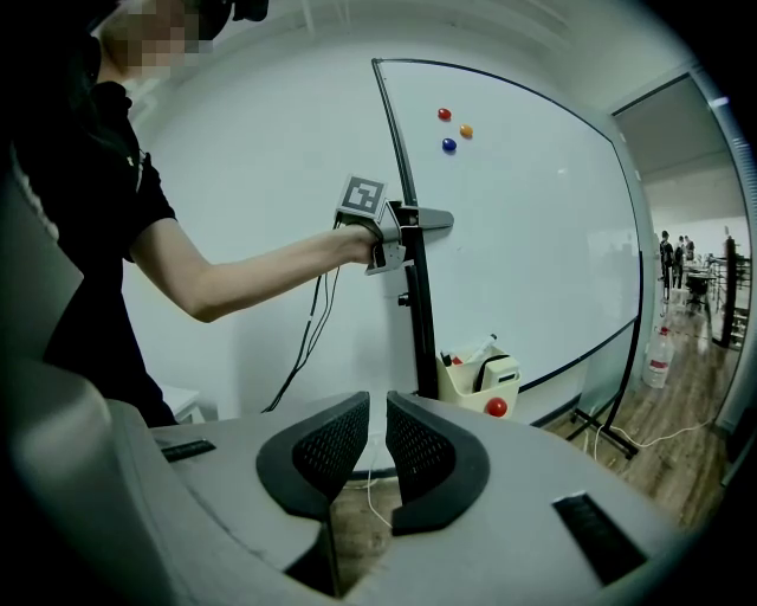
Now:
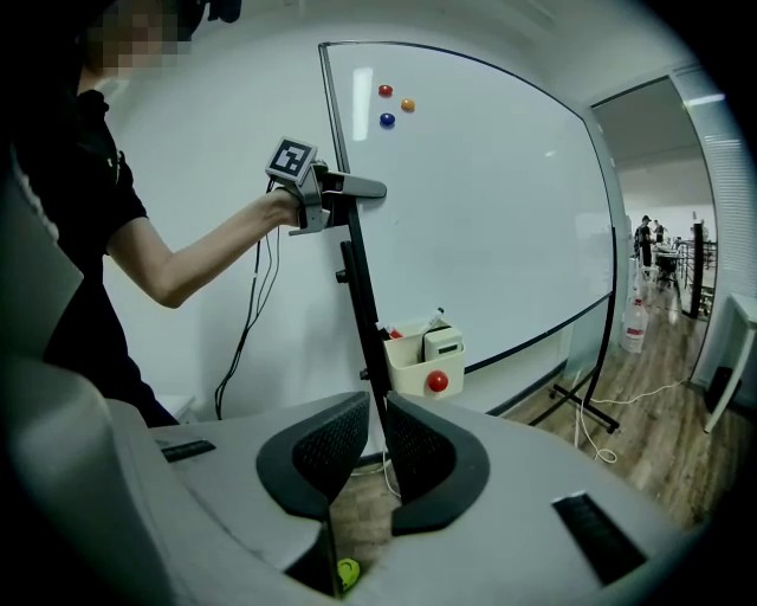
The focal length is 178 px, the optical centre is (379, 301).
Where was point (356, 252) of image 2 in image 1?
moved
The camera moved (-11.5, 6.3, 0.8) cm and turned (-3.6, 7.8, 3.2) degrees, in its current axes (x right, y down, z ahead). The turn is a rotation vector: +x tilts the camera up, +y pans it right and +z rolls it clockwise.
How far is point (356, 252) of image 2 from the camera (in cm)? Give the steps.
Match in image 1: it moved, so can't triangulate
Depth ≈ 29.3 cm
